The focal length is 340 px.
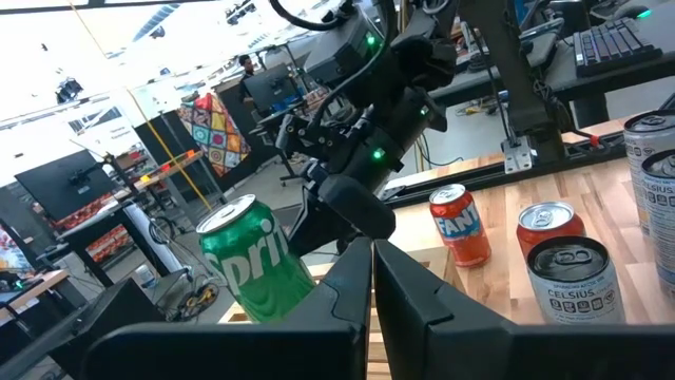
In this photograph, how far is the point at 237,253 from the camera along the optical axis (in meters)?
0.254

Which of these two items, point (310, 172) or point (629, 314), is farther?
point (629, 314)

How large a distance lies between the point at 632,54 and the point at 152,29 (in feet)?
18.951

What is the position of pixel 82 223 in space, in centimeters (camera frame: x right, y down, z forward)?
(-213.6, 24.9, 280.3)

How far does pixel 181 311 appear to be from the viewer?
2.797 metres

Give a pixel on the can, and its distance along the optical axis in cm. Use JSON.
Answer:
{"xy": [253, 259], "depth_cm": 25.9}

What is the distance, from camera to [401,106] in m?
0.318

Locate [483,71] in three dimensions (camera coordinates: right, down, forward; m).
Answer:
(0.456, -0.388, 1.083)

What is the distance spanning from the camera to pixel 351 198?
0.250 metres

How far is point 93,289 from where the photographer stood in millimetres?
2943

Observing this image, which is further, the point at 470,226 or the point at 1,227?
the point at 1,227

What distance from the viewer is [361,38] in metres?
0.279

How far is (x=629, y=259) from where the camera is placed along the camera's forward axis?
419 mm

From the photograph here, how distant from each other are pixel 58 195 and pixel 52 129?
9.023 feet

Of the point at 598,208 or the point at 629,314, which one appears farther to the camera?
the point at 598,208

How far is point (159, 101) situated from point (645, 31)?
571.2cm

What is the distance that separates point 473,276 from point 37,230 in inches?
173.20

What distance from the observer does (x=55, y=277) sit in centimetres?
221.7
